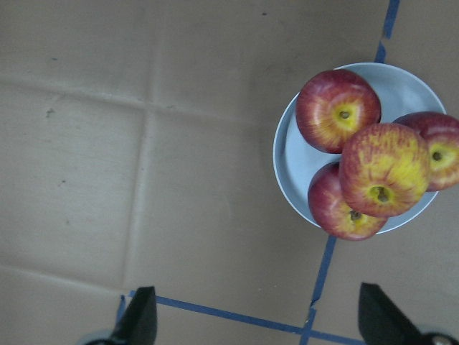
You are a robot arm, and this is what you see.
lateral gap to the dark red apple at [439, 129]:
0.17 meters right
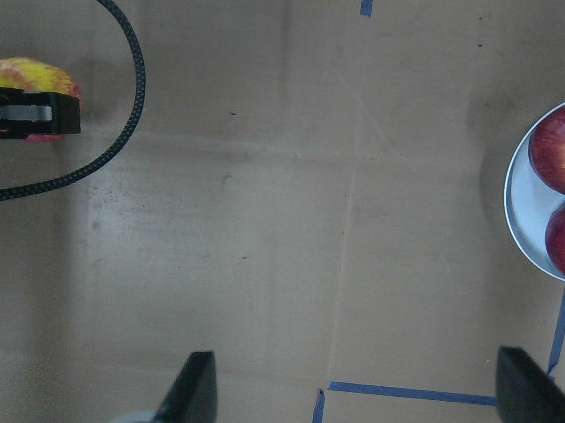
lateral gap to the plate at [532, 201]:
0.19 meters right
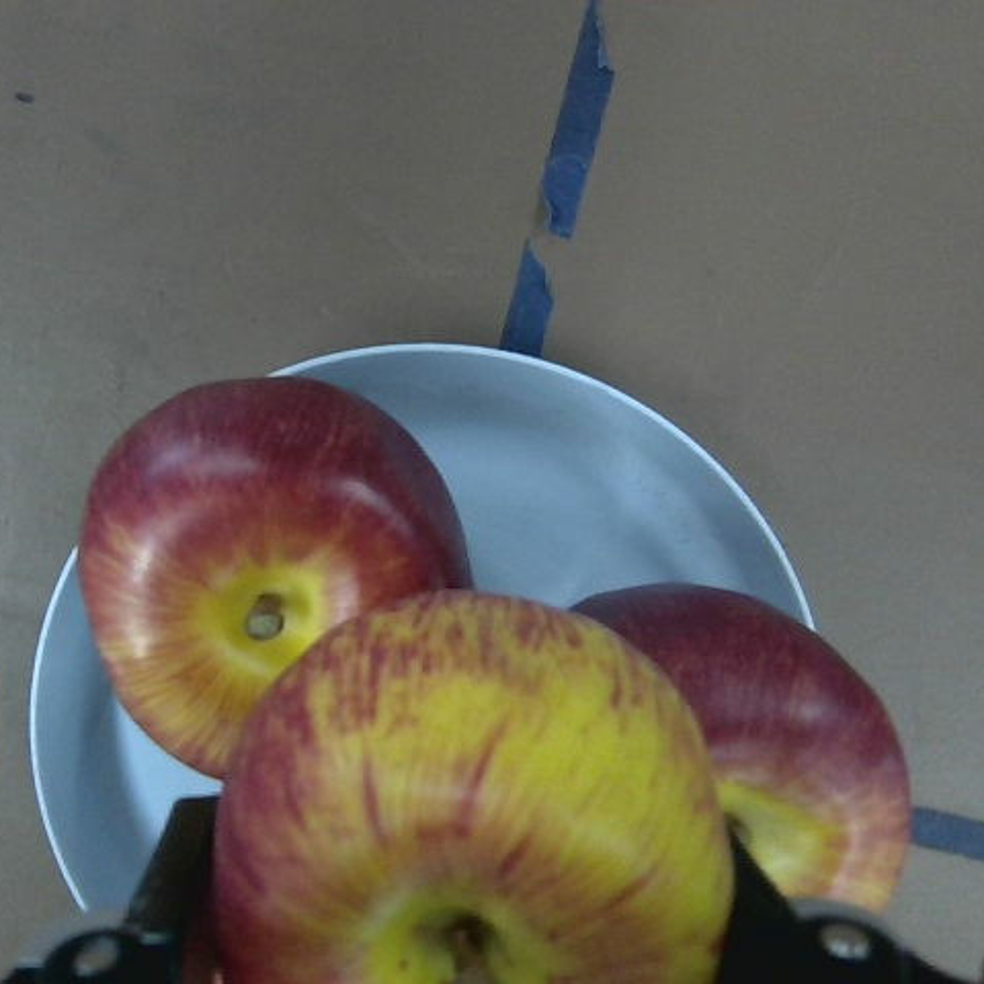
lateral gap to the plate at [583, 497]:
0.04 meters right
